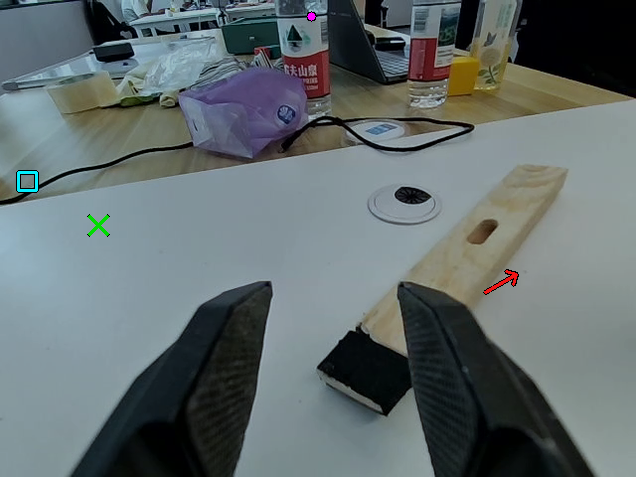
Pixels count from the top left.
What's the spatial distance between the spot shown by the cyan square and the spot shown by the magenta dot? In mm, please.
409 mm
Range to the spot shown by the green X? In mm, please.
260 mm
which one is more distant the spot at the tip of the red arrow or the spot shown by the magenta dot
the spot shown by the magenta dot
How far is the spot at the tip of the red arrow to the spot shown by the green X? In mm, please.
326 mm
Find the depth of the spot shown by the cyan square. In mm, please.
377 mm
